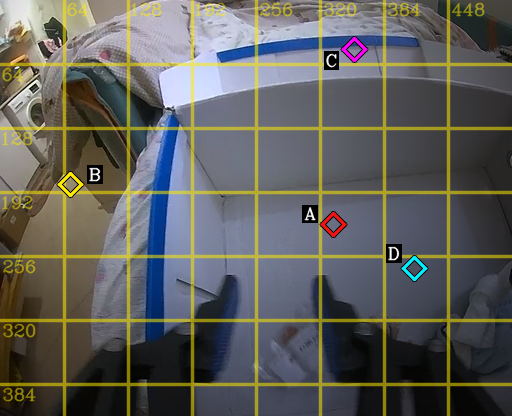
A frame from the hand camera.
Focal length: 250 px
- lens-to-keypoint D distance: 187 millimeters
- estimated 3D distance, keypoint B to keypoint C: 1847 millimeters
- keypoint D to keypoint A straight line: 88 millimeters
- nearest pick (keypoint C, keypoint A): keypoint A
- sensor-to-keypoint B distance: 1415 millimeters
